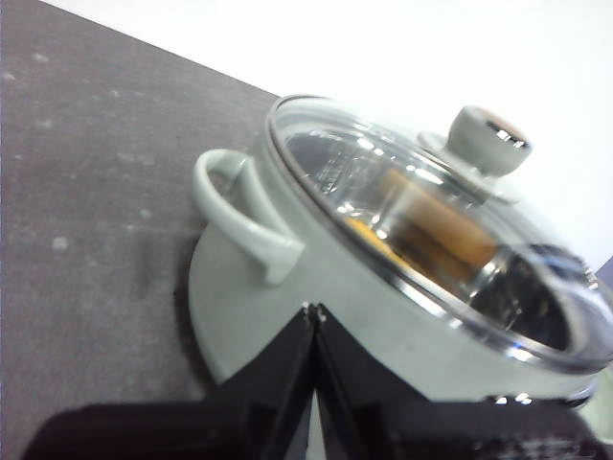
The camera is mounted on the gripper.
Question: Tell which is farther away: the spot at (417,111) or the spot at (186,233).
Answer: the spot at (417,111)

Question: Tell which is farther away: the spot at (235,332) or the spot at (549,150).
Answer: the spot at (549,150)

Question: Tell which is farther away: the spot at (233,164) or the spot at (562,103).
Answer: the spot at (562,103)

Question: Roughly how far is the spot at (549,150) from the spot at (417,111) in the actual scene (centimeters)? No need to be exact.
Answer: 39 cm

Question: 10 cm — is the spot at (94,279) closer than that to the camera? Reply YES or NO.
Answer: NO

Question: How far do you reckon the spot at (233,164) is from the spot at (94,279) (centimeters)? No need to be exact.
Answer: 13 cm

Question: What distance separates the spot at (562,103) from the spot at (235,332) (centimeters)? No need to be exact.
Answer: 100 cm

